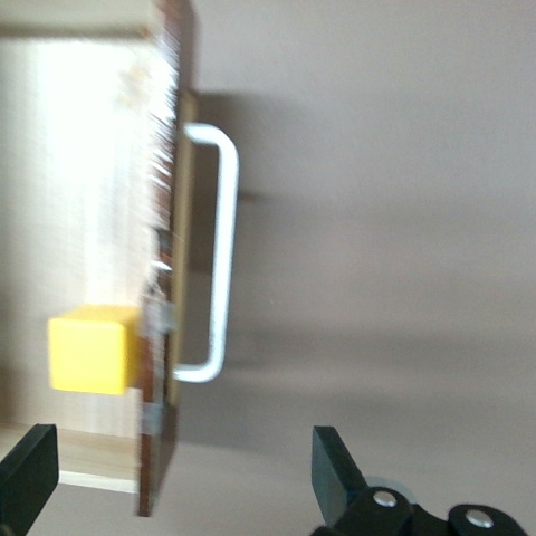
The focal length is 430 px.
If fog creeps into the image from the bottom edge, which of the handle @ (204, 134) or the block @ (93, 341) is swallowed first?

the block

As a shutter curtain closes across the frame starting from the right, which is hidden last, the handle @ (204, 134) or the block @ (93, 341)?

the block

